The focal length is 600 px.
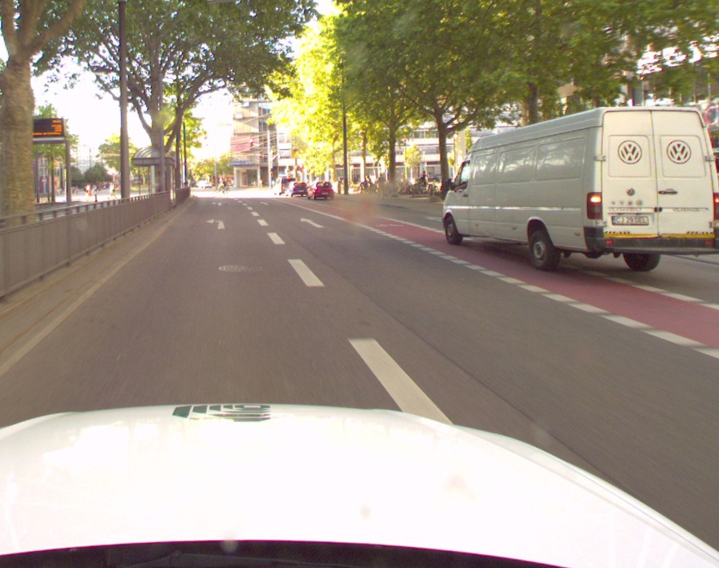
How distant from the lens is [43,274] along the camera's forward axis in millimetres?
7429

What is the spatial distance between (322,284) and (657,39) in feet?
70.5

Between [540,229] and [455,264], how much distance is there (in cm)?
151

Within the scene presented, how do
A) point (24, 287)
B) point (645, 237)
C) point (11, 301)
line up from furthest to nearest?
point (645, 237) → point (24, 287) → point (11, 301)

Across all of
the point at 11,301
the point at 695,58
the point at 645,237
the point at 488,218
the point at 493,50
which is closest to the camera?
the point at 11,301

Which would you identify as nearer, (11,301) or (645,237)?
(11,301)

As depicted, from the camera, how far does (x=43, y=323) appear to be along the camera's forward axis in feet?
19.0

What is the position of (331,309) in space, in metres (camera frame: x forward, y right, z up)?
(7.34, -0.38, -0.30)

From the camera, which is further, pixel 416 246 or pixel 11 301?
pixel 416 246

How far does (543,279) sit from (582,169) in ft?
5.72

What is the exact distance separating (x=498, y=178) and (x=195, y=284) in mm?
6706

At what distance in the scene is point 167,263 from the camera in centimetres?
1073

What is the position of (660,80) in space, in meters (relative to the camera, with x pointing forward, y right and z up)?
(28.12, 12.41, 8.72)

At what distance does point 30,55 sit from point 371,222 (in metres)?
13.2

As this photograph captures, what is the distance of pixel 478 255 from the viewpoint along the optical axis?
42.7 ft

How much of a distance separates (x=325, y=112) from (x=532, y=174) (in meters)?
50.0

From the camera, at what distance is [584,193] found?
9.87m

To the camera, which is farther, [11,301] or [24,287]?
[24,287]

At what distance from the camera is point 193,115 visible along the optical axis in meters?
54.6

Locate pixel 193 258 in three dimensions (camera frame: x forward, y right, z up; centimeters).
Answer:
(1164, -333, 43)

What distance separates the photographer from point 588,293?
30.3ft

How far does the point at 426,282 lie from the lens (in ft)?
31.6

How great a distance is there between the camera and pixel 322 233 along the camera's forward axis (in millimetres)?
17759
